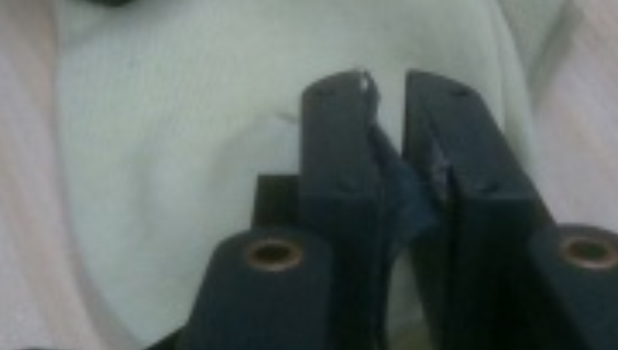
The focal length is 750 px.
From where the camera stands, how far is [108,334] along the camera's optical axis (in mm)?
120

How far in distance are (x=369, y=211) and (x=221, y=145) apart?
5.3cm

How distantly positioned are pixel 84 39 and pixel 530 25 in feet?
0.289

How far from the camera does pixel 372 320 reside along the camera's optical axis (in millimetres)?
73

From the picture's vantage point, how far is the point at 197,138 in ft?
0.394

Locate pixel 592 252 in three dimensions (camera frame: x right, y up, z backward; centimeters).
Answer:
(2.5, -0.7, -6.6)

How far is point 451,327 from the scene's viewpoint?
2.86 inches

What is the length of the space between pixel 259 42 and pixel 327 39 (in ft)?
0.040

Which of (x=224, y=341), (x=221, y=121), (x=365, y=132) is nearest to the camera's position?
(x=224, y=341)

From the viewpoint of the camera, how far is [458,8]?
11.1 cm

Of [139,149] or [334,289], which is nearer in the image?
[334,289]

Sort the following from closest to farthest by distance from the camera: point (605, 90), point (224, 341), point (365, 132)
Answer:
1. point (224, 341)
2. point (365, 132)
3. point (605, 90)

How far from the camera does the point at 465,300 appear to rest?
72 millimetres

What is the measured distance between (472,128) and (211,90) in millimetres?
56

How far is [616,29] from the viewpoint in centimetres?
14.9

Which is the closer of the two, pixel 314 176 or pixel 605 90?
pixel 314 176

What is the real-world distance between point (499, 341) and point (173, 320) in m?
0.053

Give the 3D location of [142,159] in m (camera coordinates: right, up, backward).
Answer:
(-0.027, 0.003, -0.124)

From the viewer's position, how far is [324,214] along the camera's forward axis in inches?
2.77

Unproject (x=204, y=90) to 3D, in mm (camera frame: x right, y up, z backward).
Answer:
(-17, 14, -124)

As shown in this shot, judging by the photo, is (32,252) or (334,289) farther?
(32,252)

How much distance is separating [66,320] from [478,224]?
0.278ft

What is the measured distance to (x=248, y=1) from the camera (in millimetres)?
130
